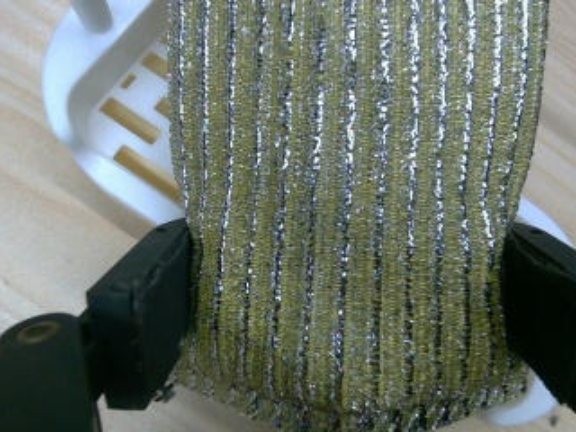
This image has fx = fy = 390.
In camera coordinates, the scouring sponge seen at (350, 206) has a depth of 7 cm.
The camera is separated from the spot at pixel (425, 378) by 7 cm.
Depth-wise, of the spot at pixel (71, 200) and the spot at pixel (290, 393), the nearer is the spot at pixel (290, 393).
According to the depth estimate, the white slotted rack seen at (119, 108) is 11 cm from the camera.
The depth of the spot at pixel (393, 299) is 7 cm.
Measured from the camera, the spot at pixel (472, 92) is 7 cm away.
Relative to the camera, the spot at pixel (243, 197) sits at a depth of 8 cm.
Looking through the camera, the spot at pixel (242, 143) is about 7 cm away.
